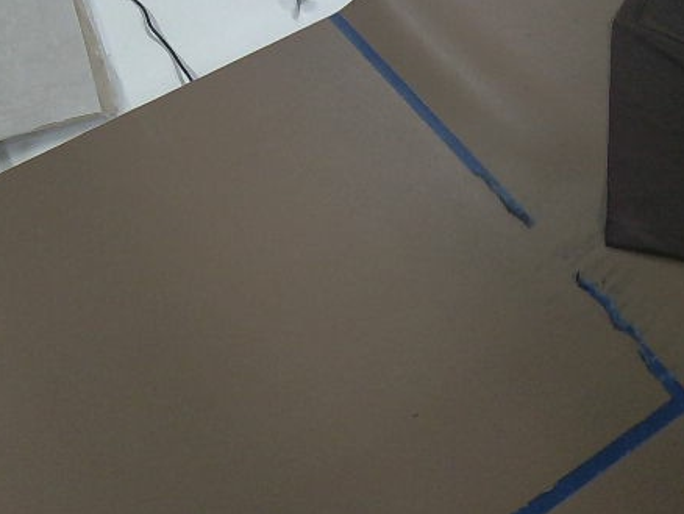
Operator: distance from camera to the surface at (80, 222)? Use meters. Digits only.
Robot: 0.528
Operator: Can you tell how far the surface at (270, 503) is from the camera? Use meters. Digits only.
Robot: 0.434
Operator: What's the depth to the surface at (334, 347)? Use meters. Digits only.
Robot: 0.480
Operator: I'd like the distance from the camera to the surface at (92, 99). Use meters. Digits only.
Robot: 0.701
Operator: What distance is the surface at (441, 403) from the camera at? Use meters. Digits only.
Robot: 0.462
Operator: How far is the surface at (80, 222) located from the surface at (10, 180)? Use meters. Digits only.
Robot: 0.073
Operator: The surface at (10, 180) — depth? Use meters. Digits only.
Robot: 0.547
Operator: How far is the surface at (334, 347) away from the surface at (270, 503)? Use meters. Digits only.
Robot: 0.105
